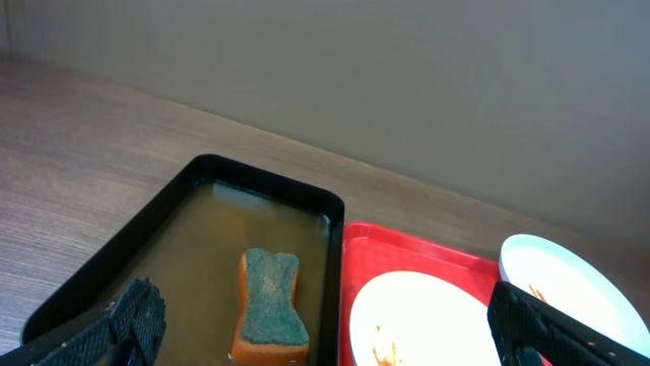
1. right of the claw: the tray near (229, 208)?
No
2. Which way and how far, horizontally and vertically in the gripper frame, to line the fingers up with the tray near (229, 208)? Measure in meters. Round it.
Left 0.11 m, down 0.12 m
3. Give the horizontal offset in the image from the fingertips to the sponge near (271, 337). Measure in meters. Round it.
Left 0.04 m
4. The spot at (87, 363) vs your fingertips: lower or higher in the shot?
Lower
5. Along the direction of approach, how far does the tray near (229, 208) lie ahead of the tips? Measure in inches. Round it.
10 in
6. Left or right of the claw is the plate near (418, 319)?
Right
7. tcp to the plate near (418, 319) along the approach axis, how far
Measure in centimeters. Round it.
16 cm
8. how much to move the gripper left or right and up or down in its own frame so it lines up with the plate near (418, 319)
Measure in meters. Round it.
Right 0.09 m, down 0.19 m
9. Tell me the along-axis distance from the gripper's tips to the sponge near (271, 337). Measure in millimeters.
88 mm
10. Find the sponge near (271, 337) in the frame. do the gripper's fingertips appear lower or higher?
Higher
